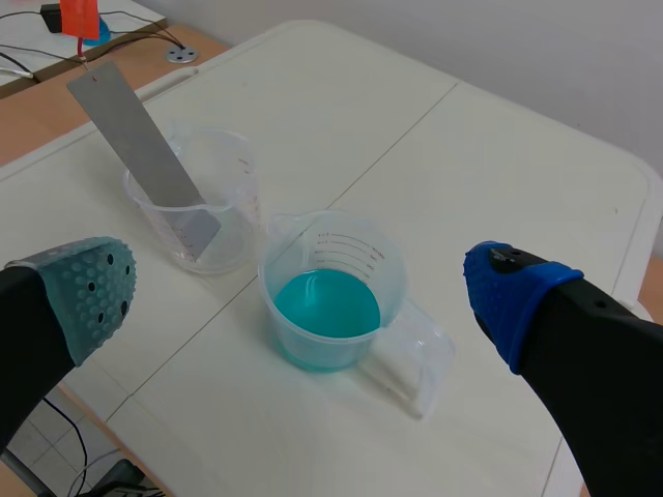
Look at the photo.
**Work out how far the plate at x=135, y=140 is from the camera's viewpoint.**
287 mm

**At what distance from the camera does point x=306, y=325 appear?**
301 mm

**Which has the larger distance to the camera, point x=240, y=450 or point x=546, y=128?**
Point x=546, y=128

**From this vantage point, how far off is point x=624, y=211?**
431 mm

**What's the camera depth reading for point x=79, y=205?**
369 mm

